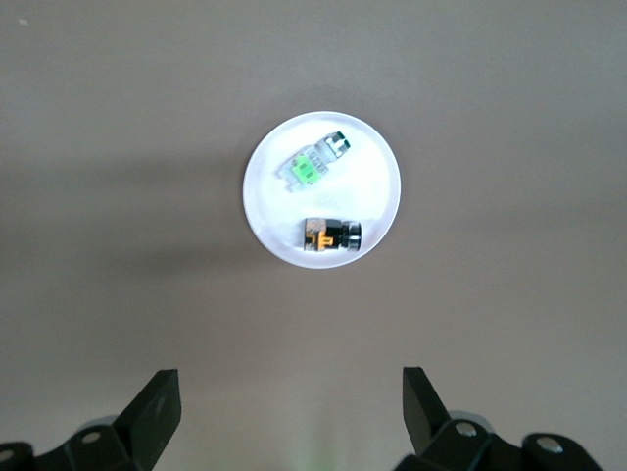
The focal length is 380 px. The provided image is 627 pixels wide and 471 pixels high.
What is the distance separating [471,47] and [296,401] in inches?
20.14

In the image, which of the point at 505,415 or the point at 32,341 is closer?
the point at 32,341

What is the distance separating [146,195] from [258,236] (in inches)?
5.34

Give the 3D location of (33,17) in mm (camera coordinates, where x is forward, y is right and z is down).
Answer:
(368, -275, -215)

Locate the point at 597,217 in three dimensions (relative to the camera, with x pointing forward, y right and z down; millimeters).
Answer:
(513, 385, -27)

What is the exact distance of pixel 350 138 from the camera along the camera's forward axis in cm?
43.4

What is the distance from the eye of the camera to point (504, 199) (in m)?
0.489

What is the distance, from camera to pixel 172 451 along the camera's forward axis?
54.7 centimetres

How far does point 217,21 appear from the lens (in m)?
0.388

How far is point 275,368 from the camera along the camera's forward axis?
525 millimetres

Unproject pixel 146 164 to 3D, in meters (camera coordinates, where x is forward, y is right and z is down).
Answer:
(0.423, -0.189, -0.081)

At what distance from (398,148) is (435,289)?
20.0 centimetres

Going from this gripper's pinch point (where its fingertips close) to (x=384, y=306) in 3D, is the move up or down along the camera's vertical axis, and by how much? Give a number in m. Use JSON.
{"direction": "down", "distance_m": 0.035}

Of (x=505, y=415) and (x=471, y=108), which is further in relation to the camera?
(x=505, y=415)

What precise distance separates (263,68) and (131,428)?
38.0 cm

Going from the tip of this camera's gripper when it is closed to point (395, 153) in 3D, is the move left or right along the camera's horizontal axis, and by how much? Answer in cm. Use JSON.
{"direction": "right", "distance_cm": 10.6}

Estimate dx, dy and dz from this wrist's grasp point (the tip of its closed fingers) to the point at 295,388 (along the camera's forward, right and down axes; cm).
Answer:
(37.5, -1.8, 15.5)

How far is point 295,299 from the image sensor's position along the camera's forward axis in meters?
0.497

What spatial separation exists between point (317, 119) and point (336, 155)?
4.5 cm

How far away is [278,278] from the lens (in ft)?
1.591

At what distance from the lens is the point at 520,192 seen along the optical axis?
1.603 feet

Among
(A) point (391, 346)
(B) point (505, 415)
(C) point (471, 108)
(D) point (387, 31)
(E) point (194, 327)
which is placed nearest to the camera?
(D) point (387, 31)

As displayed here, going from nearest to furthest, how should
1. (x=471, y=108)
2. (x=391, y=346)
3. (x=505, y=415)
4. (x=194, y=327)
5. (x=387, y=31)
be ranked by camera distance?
1. (x=387, y=31)
2. (x=471, y=108)
3. (x=194, y=327)
4. (x=391, y=346)
5. (x=505, y=415)

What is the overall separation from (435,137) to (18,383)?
0.610 metres

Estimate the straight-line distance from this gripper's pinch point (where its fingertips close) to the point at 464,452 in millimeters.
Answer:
85

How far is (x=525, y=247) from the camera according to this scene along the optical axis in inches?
20.26
